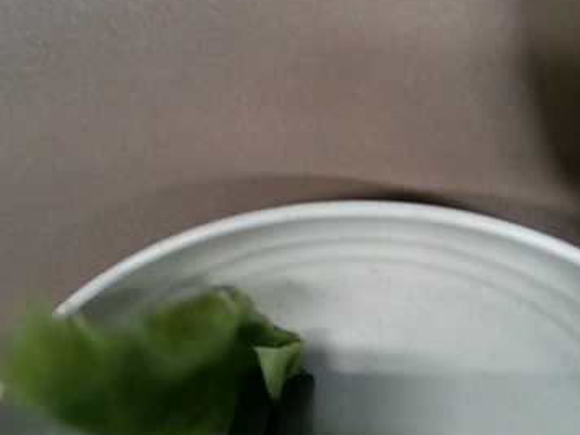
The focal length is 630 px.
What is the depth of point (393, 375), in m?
0.155
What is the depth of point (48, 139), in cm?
15.1
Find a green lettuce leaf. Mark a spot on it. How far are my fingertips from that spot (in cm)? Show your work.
Where the fingertips would meet: pixel (278, 429), depth: about 16.4 cm
Green lettuce leaf: pixel (126, 367), depth: about 13.2 cm
Ahead = object depth - fingertip depth = 13.2 - 16.4 = -3.2 cm
Right of the fingertips: about -3.0 cm
Down from the fingertips: about -2.5 cm
Distance = sqrt(ahead^2 + right^2 + down^2) = sqrt((-3.2)^2 + (-3.0)^2 + (-2.5)^2) = 5.0 cm
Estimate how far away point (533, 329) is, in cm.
14.5
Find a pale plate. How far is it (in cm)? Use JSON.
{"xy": [525, 331], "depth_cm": 14.6}
